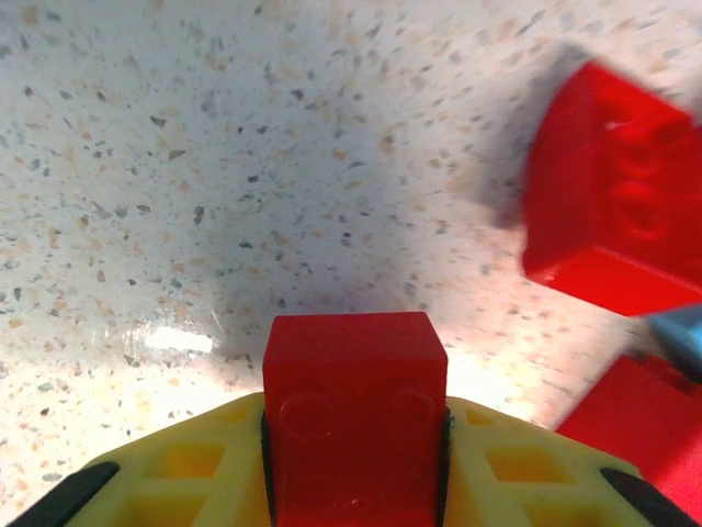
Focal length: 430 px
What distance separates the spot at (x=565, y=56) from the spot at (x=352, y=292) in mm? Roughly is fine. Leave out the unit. 76
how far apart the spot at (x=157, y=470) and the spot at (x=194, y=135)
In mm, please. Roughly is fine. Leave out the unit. 67
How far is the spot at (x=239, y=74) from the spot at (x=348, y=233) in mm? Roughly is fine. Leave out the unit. 43
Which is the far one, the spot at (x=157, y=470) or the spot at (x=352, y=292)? spot at (x=352, y=292)
